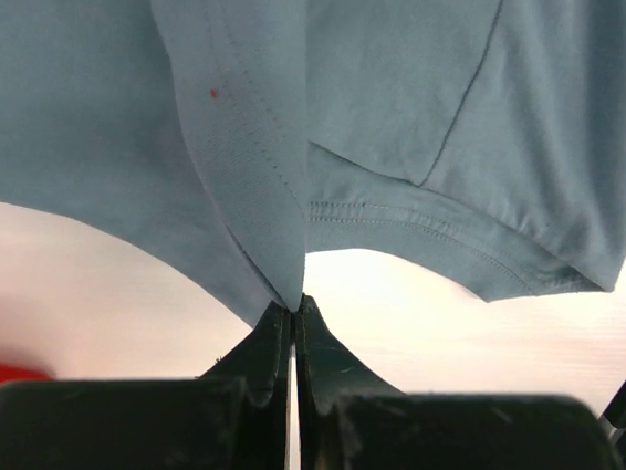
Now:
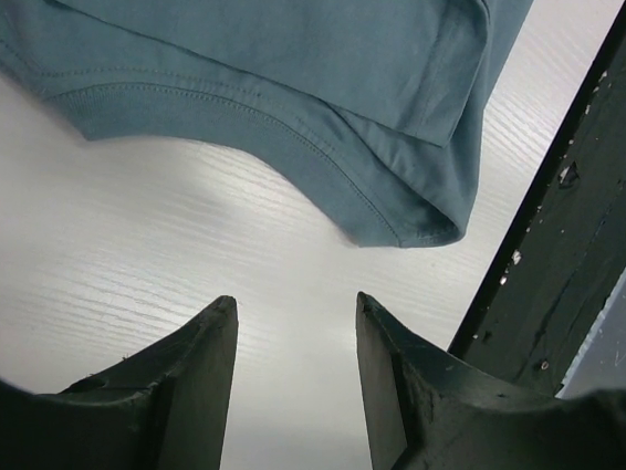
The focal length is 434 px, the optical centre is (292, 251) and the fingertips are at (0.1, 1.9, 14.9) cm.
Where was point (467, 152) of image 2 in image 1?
[617, 208]
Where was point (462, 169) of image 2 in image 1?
[610, 227]
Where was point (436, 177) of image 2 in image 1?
[575, 237]
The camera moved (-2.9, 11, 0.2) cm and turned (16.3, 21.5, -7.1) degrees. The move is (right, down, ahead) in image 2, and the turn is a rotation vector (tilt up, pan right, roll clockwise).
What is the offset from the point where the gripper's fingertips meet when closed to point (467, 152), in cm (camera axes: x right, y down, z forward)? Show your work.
Same point in image 1: (617, 208)
Lens distortion: small
Corrected for the turn = (617, 208) rotated by (-16.3, -21.5, 7.1) degrees = (410, 356)
Parallax in y = 356 − 152 = 204 px
Pixels from centre = 356 − 251 = 105 px
Depth = (focal length × move down − pixels from centre × move ahead) / parallax = (434 × 11 − 105 × 0.2) / 204 = (4774 − 21) / 204 = 4753 / 204 = 23.3 cm
Right of the camera = (x − centre x) × depth / focal length = (467 − 292) × 23.3 / 434 = 9.4 cm
Down from the camera = (y − centre y) × depth / focal length = (152 − 251) × 23.3 / 434 = -5.3 cm
Offset = (right, down, depth) − fingertips = (9.4, -5.3, 23.3) − (0.1, 1.9, 14.9) = (9.3, -7.2, 8.4) cm
Is that point where the fingertips would close? no
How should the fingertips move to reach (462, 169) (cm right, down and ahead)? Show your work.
Same point in image 1: (610, 227)
Lens distortion: small
Corrected for the turn = (610, 227) rotated by (-16.3, -21.5, 7.1) degrees = (405, 372)
Parallax in y = 372 − 169 = 203 px
Pixels from centre = 372 − 251 = 121 px
Depth = (focal length × move down − pixels from centre × move ahead) / parallax = (434 × 11 − 121 × 0.2) / 203 = (4774 − 24.2) / 203 = 4749.8 / 203 = 23.4 cm
Right of the camera ≈ 9.3 cm
Down from the camera ≈ -4.5 cm
Offset = (right, down, depth) − fingertips = (9.3, -4.5, 23.4) − (0.1, 1.9, 14.9) = (9.2, -6.4, 8.5) cm
Is that point where the fingertips would close? no
